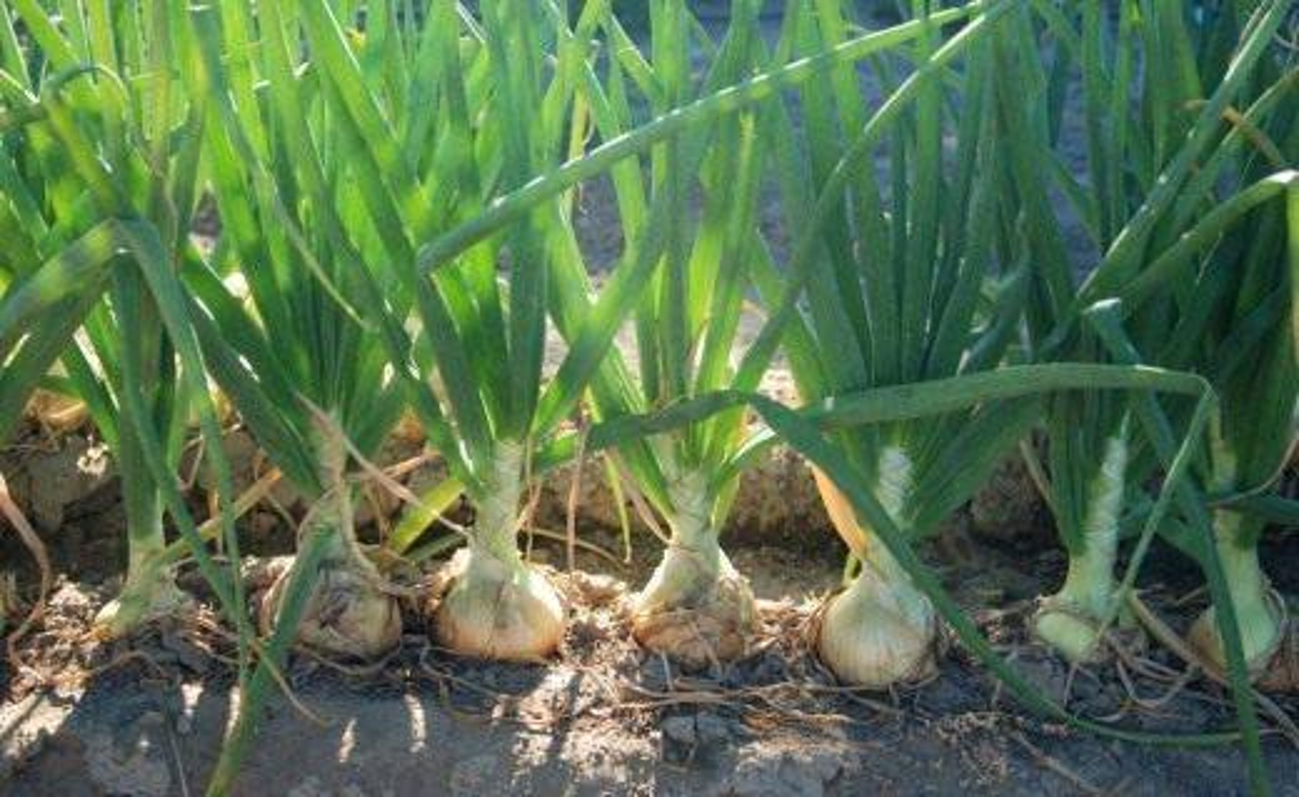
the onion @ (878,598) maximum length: 0.14 metres.
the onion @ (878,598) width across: 0.06 metres.
